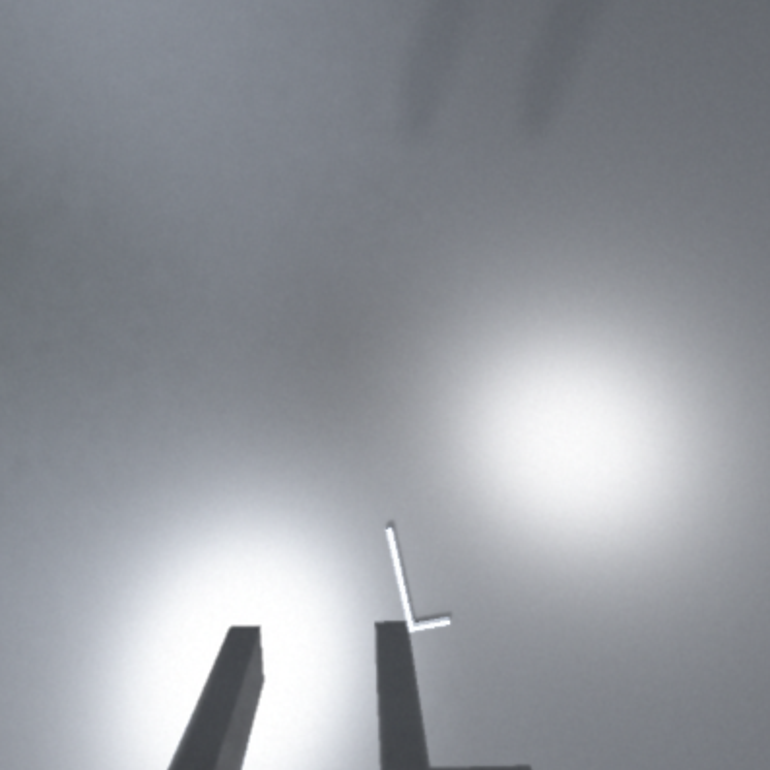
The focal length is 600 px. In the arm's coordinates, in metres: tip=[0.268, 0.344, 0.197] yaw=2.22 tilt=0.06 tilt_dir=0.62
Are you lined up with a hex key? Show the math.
Hex key: at (404, 588)
Where the gripper would land: (338, 480)
Gap right in the picture ≈ 0.023 m
Gap up in the picture ≈ -0.043 m
Picture right, in the arm's axes = (cos(yaw), sin(yaw)) = (cos(2.22), sin(2.22)) = (-0.605, 0.797)
Picture up, in the arm's axes = (-sin(yaw), cos(yaw)) = (-0.797, -0.605)
Move = gap right * picture right + gap up * picture up = 0.023 * (-0.605, 0.797) + (-0.043) * (-0.797, -0.605) = (0.020, 0.044) m
Target = tip + move = (0.268, 0.344) + (0.020, 0.044) = (0.288, 0.388) m
Length of the move = sqrt(0.020^2 + 0.044^2) = 0.048 m
Lined up (within 0.02 m)? 0.048 >= 0.02, so no
